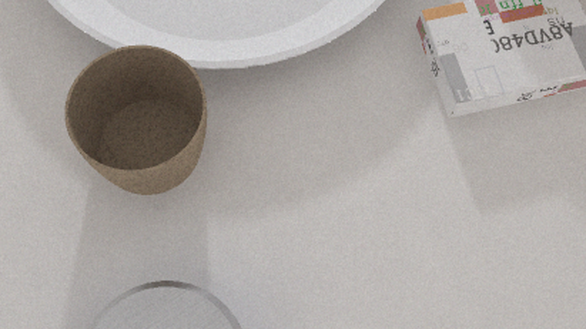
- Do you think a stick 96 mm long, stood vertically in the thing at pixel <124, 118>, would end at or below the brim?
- no
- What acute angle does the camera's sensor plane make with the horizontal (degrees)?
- about 21 deg
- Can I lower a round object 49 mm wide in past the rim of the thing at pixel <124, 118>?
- yes
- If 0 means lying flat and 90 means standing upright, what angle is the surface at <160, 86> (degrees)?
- about 81 deg
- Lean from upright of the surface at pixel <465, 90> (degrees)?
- about 90 deg
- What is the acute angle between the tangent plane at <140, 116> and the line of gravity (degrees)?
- about 90 deg
